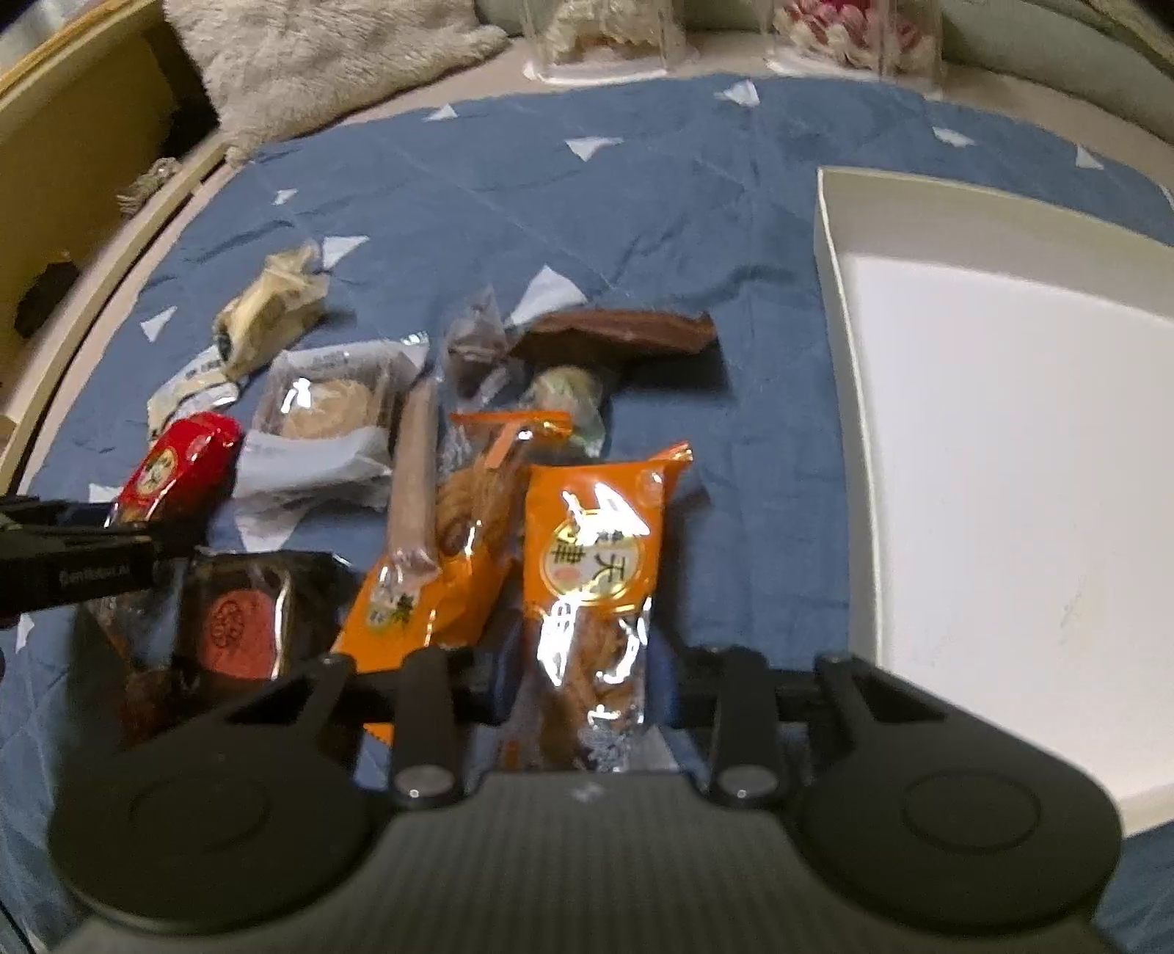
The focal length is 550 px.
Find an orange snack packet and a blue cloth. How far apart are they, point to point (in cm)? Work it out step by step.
Orange snack packet: pixel (593, 521), depth ≈ 14.6 cm
Blue cloth: pixel (690, 216), depth ≈ 26.7 cm
Offset across the image ≈ 17.1 cm
Depth offset = 26.7 - 14.6 = 12.1 cm
Straight-line distance = √(offset across the image² + depth offset²) = √(17.1² + 12.1²) = 20.9 cm
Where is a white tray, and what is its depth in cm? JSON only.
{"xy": [1000, 332], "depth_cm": 20.1}
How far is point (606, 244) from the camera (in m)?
0.270
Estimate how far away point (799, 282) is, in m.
0.235
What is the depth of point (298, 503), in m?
0.220
